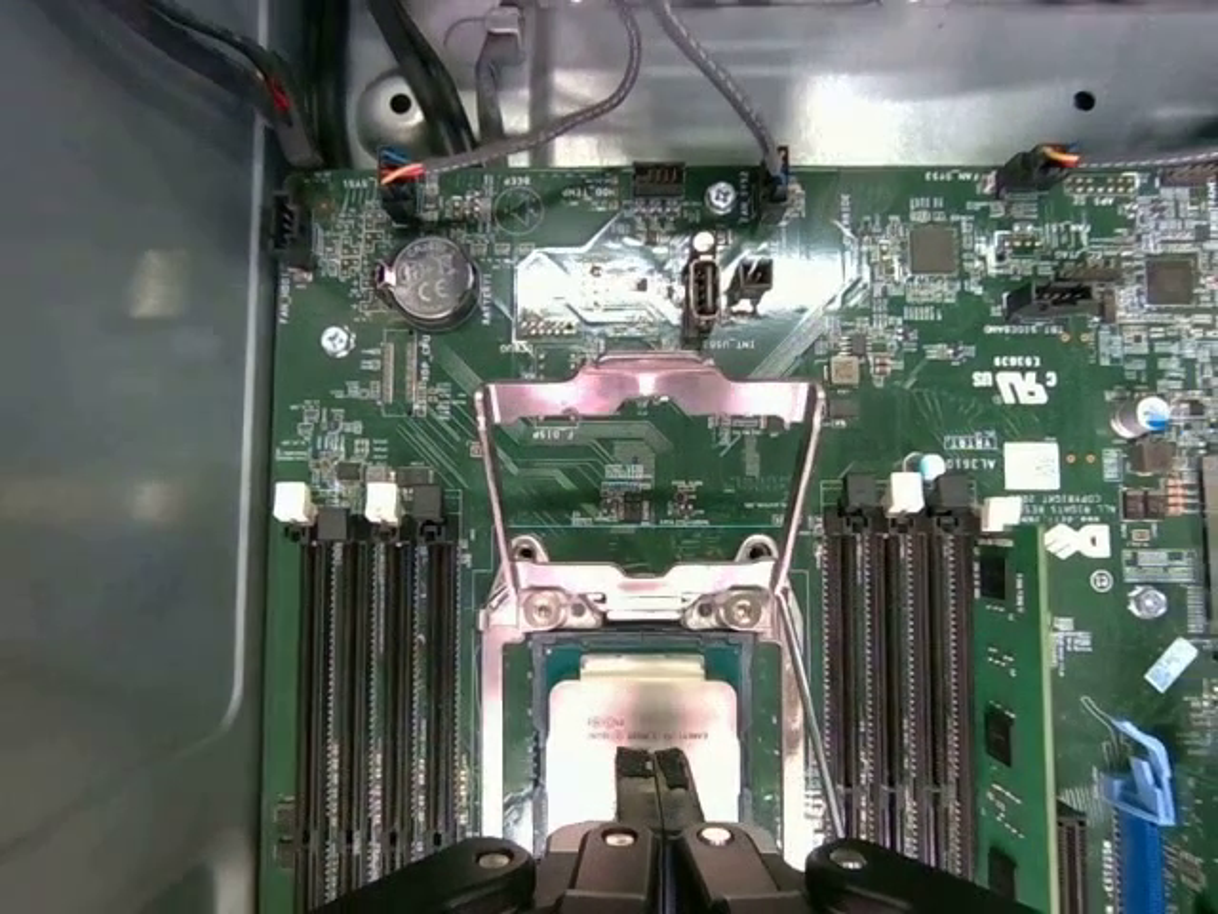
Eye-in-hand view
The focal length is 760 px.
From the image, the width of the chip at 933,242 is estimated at 1 cm.
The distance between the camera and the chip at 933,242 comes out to 18 cm.
